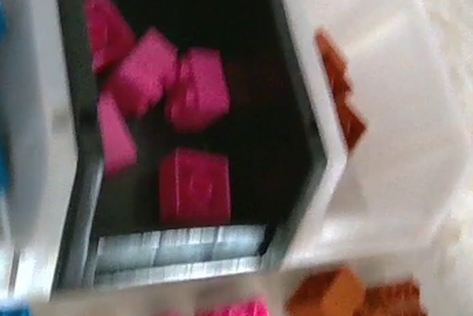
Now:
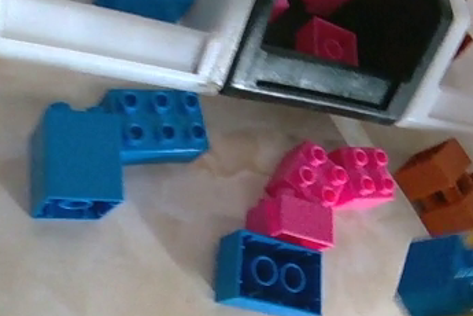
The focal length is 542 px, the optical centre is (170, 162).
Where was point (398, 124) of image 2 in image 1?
[280, 268]
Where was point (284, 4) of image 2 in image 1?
[131, 156]
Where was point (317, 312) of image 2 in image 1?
out of view
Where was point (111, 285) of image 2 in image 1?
out of view
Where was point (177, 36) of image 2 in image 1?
out of view
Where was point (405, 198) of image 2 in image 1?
out of view
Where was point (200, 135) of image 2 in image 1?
out of view
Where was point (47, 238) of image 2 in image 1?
out of view
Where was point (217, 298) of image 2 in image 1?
out of view
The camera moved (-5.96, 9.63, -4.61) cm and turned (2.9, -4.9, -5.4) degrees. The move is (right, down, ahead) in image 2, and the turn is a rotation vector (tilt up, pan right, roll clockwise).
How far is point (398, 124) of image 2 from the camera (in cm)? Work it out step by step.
Match in image 1: (280, 268)
Lens distortion: small
With the camera's turn undone = (280, 268) rotated by (-2.9, 4.9, 5.4) degrees = (319, 312)
Parallax in y = 312 − 124 = 188 px
Pixels from centre = 312 − 162 = 150 px
Depth = (focal length × move down − pixels from centre × move ahead) / parallax = (542 × 9.63 − 150 × (-4.61)) / 188 = (5219.46 − (-691.5)) / 188 = 5910.96 / 188 = 31.4 cm
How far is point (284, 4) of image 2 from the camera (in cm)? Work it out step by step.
Match in image 1: (131, 156)
Lens distortion: small
With the camera's turn undone = (131, 156) rotated by (-2.9, 4.9, 5.4) degrees = (177, 182)
Parallax in y = 182 − 4 = 178 px
Pixels from centre = 182 − 162 = 20 px
Depth = (focal length × move down − pixels from centre × move ahead) / parallax = (542 × 9.63 − 20 × (-4.61)) / 178 = (5219.46 − (-92.2)) / 178 = 5311.66 / 178 = 29.8 cm
